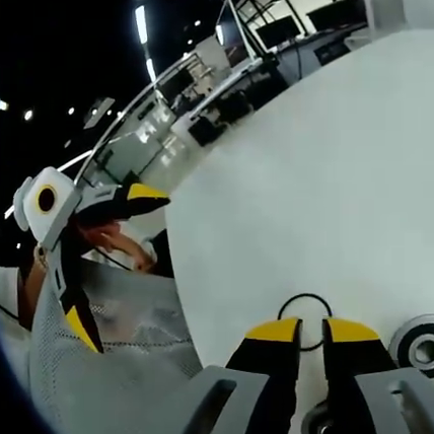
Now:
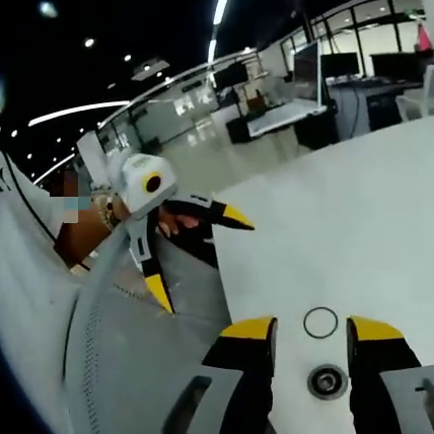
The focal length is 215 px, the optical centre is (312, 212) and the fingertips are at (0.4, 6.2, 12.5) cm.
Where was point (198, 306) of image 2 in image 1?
[156, 330]
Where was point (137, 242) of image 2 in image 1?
[55, 276]
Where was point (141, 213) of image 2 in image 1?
[51, 240]
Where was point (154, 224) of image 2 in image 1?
[82, 250]
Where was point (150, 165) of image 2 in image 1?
[39, 180]
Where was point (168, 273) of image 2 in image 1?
[100, 300]
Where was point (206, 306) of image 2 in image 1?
[168, 327]
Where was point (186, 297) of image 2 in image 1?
[138, 325]
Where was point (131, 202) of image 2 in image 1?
[35, 232]
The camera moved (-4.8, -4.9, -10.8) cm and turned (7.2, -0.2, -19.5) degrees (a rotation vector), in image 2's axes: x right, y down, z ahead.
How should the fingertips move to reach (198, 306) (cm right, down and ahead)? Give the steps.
Same point in image 1: (156, 330)
Lens distortion: too large to triangulate
Estimated depth ~ 26.2 cm
Right of the camera ~ -16.7 cm
Down from the camera ~ 13.8 cm
From the fingertips = (right, down, depth) - fingertips = (-16.7, 13.8, 26.2) - (0.4, 6.2, 12.5) = (-17.1, 7.6, 13.7) cm
Between the fingers? no
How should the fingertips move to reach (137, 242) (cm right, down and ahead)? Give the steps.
Same point in image 1: (55, 276)
Lens distortion: too large to triangulate
Estimated depth ~ 19.4 cm
Right of the camera ~ -21.1 cm
Down from the camera ~ 3.6 cm
From the fingertips = (right, down, depth) - fingertips = (-21.1, 3.6, 19.4) - (0.4, 6.2, 12.5) = (-21.5, -2.6, 6.9) cm
Between the fingers? no
